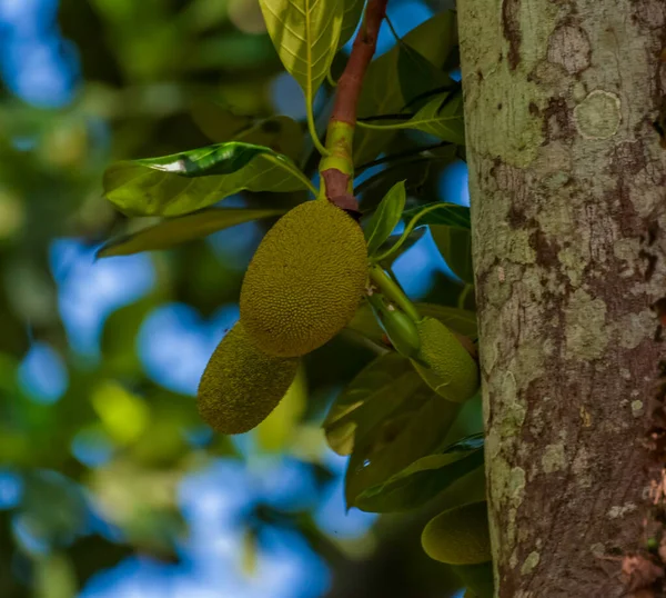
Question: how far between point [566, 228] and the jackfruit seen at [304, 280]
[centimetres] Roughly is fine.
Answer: approximately 16 centimetres

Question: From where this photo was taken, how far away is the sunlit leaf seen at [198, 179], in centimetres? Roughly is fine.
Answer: approximately 121 centimetres

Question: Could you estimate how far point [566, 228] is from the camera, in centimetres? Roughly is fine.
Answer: approximately 103 centimetres

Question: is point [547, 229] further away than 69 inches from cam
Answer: no

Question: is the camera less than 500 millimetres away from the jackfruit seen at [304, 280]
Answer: no

